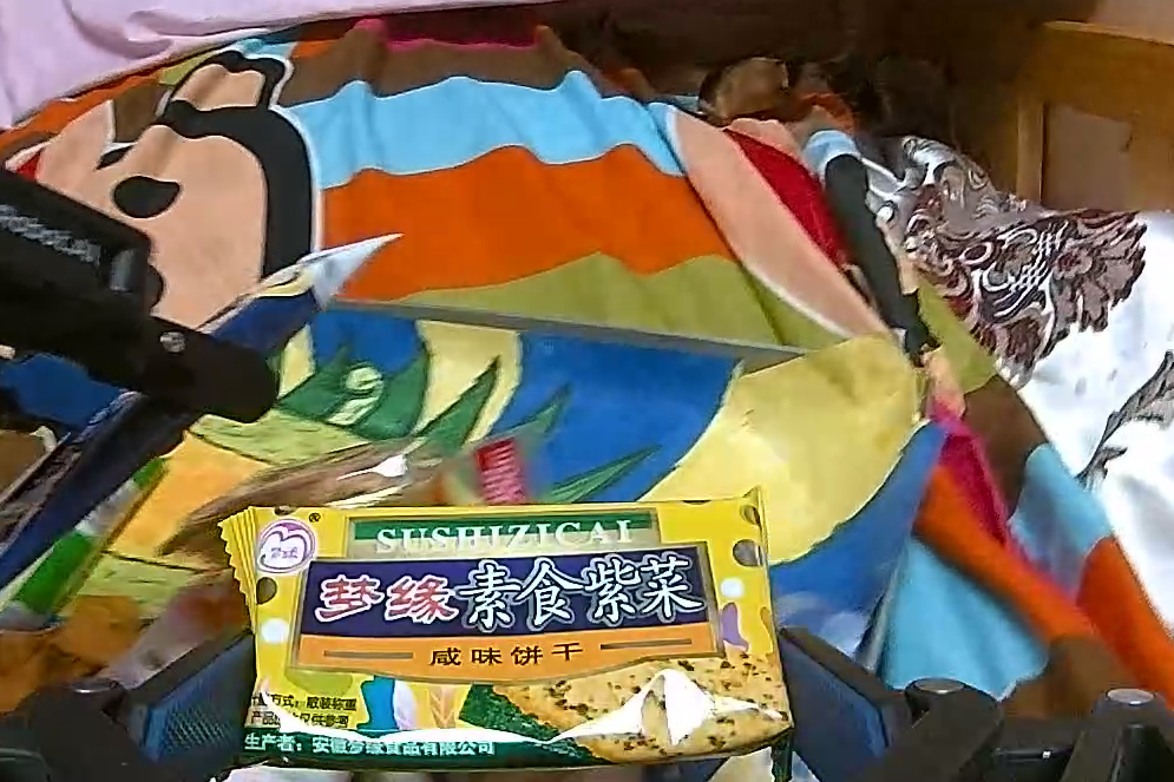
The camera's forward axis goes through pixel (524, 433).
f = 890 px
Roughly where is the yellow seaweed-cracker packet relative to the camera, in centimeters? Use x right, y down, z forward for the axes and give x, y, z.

(0.0, 3.1, 12.9)

